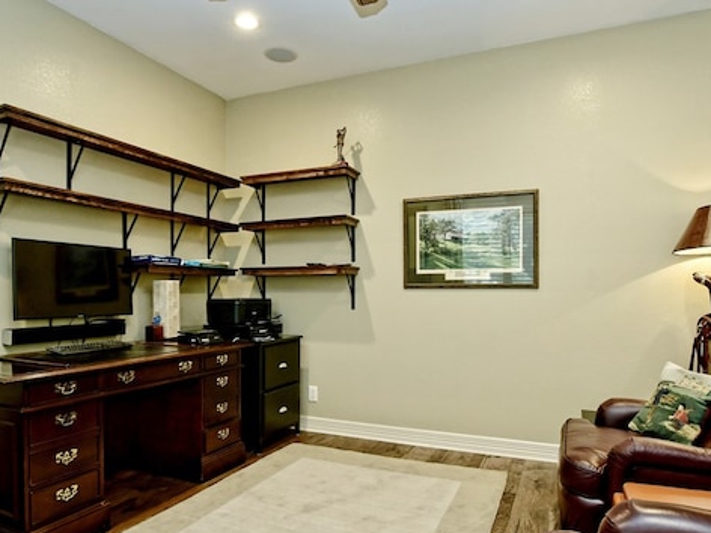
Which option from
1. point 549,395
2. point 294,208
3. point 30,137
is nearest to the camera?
point 30,137

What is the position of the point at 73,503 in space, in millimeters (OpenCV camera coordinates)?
(-1281, 1080, 2168)

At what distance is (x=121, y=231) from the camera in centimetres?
335

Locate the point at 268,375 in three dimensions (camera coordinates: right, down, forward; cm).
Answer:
(-63, 81, 354)

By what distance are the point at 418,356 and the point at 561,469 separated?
172 centimetres

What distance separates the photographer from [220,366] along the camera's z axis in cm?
311

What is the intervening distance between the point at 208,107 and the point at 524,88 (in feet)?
8.49

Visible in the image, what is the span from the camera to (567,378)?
3.27m

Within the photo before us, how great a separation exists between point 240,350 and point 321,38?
2.21m

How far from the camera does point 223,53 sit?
3.62 metres

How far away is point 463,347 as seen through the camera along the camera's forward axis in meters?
3.55

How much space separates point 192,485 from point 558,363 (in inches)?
98.2

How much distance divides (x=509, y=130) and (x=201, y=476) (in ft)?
10.1

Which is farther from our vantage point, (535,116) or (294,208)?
(294,208)

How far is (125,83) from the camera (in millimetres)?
3473

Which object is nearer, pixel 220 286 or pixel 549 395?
pixel 549 395

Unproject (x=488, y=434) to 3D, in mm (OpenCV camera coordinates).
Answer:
(960, 1212, 3435)

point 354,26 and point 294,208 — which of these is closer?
point 354,26

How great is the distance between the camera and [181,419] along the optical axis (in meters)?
3.00

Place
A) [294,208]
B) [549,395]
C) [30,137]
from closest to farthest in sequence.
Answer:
1. [30,137]
2. [549,395]
3. [294,208]

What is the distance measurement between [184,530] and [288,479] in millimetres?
757

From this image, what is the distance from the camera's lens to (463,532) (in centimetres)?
226

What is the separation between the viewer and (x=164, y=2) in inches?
118
